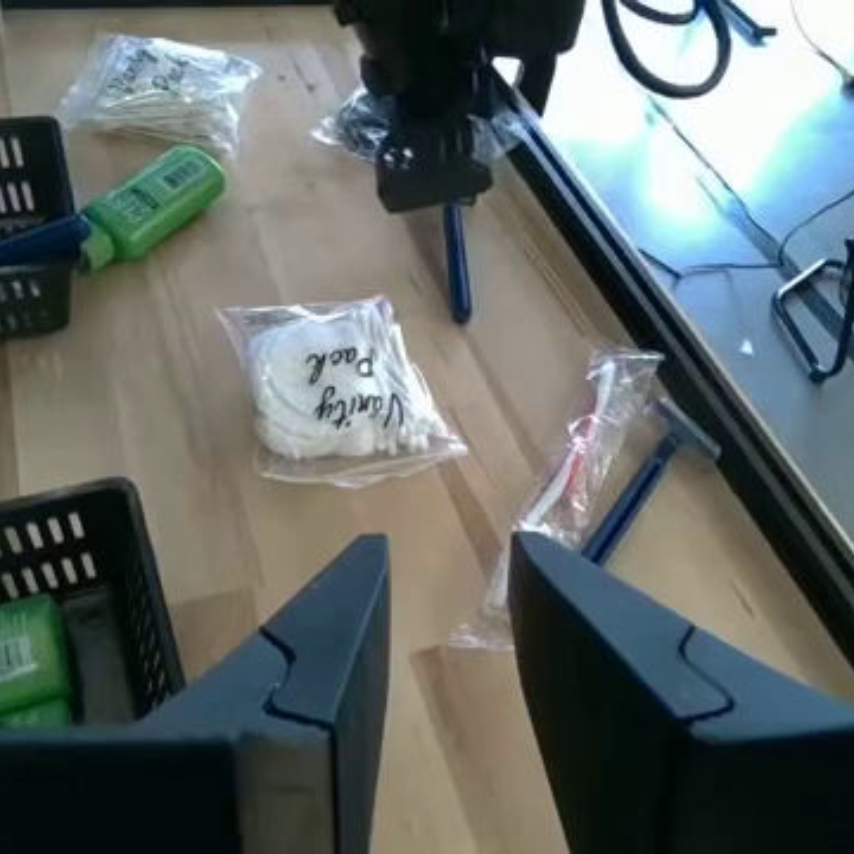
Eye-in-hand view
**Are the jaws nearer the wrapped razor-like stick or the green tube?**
wrapped razor-like stick

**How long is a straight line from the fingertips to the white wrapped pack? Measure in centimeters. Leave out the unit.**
24

